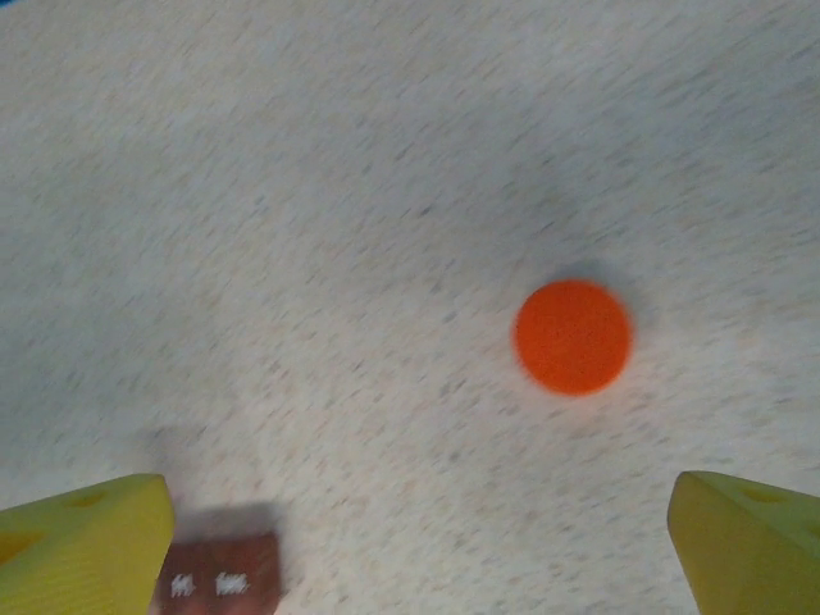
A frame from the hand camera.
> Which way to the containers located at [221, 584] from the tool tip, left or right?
Measured against the claw, the containers located at [221, 584] lies left.
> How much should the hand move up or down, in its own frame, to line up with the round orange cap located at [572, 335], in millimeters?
The TCP, moving up or down in the gripper's frame to center on the round orange cap located at [572, 335], needs to go 33 millimeters down.
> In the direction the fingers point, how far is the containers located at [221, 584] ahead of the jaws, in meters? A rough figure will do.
Along where the gripper points, the separation between its tips and the containers located at [221, 584] is 0.09 meters.
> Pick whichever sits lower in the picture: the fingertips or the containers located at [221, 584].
In the picture, the containers located at [221, 584] appears lower than the fingertips.
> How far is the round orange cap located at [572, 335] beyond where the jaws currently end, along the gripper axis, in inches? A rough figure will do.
For the fingertips to be even with the round orange cap located at [572, 335], the arm must advance 5 inches.
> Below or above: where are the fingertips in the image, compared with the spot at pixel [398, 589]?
The fingertips appear above the spot at pixel [398, 589] in the image.
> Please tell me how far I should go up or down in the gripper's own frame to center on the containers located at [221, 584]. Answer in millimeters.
The up/down offset of the containers located at [221, 584] from the tool axis, in the gripper's frame, is 148 millimeters down.
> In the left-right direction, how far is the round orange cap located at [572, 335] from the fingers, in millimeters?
For the fingers to line up with the round orange cap located at [572, 335], the hand should shift 68 millimeters right.
